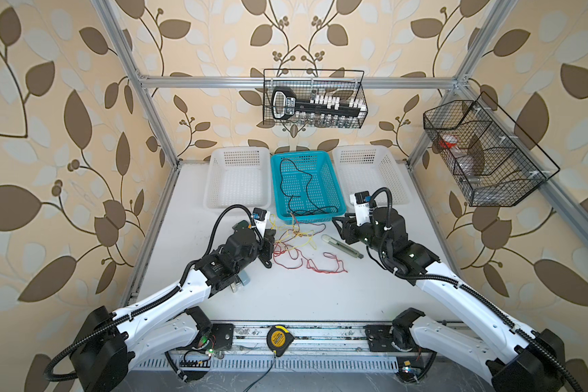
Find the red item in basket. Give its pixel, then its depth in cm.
(450, 141), 81.9 cm
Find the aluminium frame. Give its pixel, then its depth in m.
(575, 205), 0.560 m
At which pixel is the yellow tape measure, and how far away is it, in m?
(278, 337), 0.725 m
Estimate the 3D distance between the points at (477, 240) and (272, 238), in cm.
73.0
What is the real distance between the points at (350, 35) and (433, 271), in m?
0.748
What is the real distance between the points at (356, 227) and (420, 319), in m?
0.282
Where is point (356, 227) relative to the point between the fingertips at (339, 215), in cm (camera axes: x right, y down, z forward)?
2.2, 2.0, -10.0
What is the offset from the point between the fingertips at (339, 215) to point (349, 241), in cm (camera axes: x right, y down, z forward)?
0.7, 6.2, -9.1
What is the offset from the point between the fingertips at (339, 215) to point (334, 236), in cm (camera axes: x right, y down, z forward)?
2.8, 10.2, 18.2
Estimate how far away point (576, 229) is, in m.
0.545
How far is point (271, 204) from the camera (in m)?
0.942
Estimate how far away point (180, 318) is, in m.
0.629
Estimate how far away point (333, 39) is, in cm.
83.2
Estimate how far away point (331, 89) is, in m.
0.929
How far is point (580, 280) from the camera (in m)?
0.562
